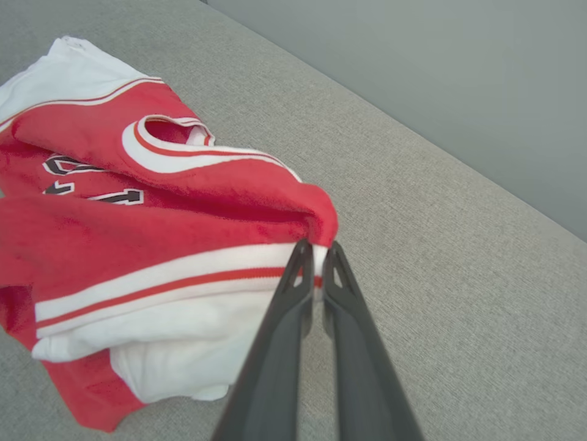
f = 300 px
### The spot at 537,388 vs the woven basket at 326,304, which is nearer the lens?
Woven basket not found

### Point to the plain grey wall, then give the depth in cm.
496,73, 36.2 cm

